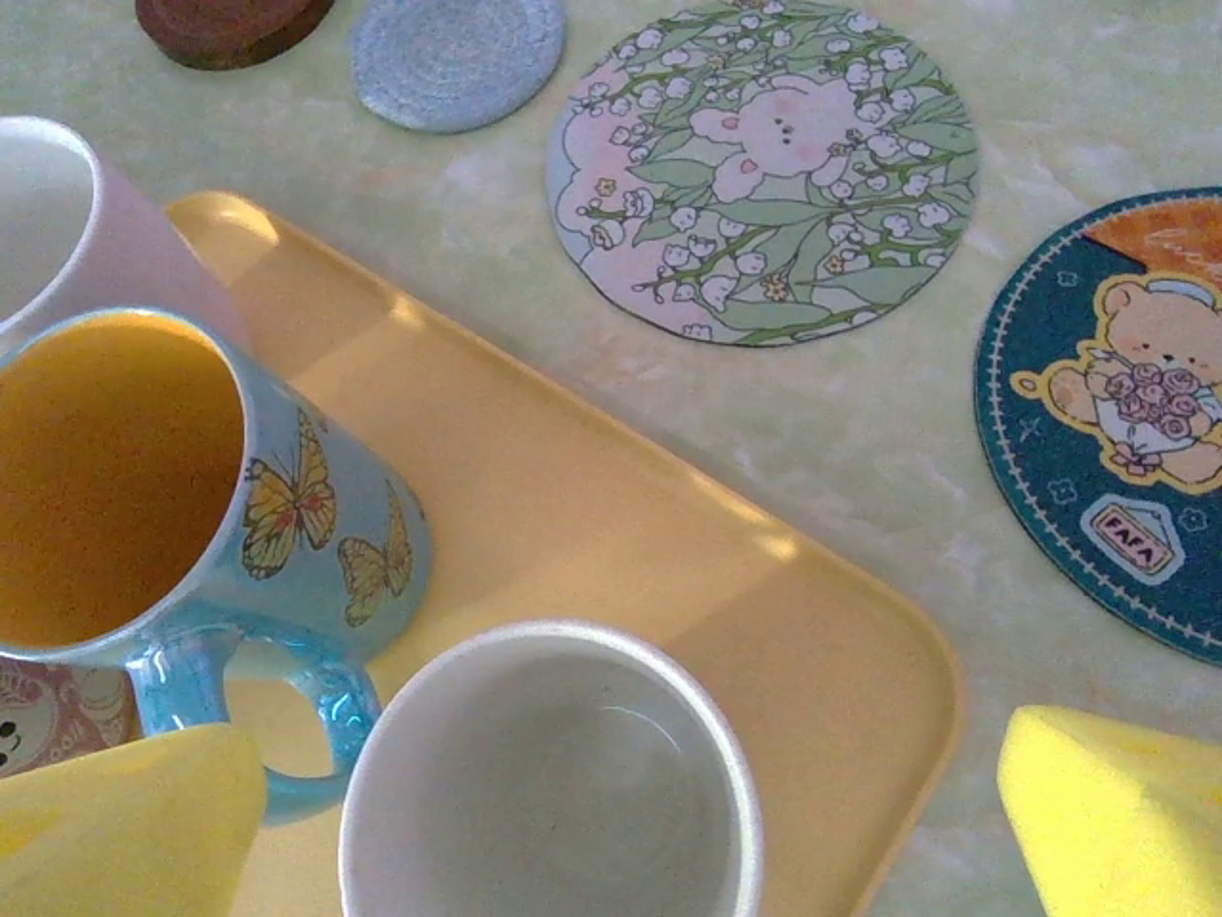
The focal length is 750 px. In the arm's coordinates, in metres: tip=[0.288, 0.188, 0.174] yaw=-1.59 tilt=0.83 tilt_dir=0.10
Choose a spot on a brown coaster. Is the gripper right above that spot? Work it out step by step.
Brown coaster: at (201, 33)
Going straight down, the gripper lands at: (690, 757)
Gap right in the picture ≈ -0.226 m
Gap up in the picture ≈ 0.340 m
Picture right, in the arm's axes = (cos(yaw), sin(yaw)) = (cos(-1.59), sin(-1.59)) = (-0.019, -1.000)
Picture up, in the arm's axes = (-sin(yaw), cos(yaw)) = (1.000, -0.019)
Move = gap right * picture right + gap up * picture up = -0.226 * (-0.019, -1.000) + 0.340 * (1.000, -0.019) = (0.344, 0.220) m
Target = tip + move = (0.288, 0.188) + (0.344, 0.220) = (0.632, 0.408) m
Distance to move = sqrt(0.344^2 + 0.220^2) = 0.408 m
Lined up (within 0.02 m)? 0.408 >= 0.02, so no
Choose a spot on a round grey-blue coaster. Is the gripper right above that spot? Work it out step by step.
Round grey-blue coaster: at (440, 65)
Going straight down, the gripper lands at: (690, 757)
Gap right in the picture ≈ -0.101 m
Gap up in the picture ≈ 0.304 m
Picture right, in the arm's axes = (cos(yaw), sin(yaw)) = (cos(-1.59), sin(-1.59)) = (-0.019, -1.000)
Picture up, in the arm's axes = (-sin(yaw), cos(yaw)) = (1.000, -0.019)
Move = gap right * picture right + gap up * picture up = -0.101 * (-0.019, -1.000) + 0.304 * (1.000, -0.019) = (0.306, 0.095) m
Target = tip + move = (0.288, 0.188) + (0.306, 0.095) = (0.594, 0.283) m
Distance to move = sqrt(0.306^2 + 0.095^2) = 0.320 m
Lined up (within 0.02 m)? 0.320 >= 0.02, so no
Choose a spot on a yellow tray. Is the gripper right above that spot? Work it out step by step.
Yellow tray: at (562, 514)
Going straight down, the gripper lands at: (690, 757)
Gap right in the picture ≈ -0.042 m
Gap up in the picture ≈ 0.082 m
Picture right, in the arm's axes = (cos(yaw), sin(yaw)) = (cos(-1.59), sin(-1.59)) = (-0.019, -1.000)
Picture up, in the arm's axes = (-sin(yaw), cos(yaw)) = (1.000, -0.019)
Move = gap right * picture right + gap up * picture up = -0.042 * (-0.019, -1.000) + 0.082 * (1.000, -0.019) = (0.083, 0.040) m
Target = tip + move = (0.288, 0.188) + (0.083, 0.040) = (0.371, 0.228) m
Distance to move = sqrt(0.083^2 + 0.040^2) = 0.092 m
Lined up (within 0.02 m)? 0.092 >= 0.02, so no
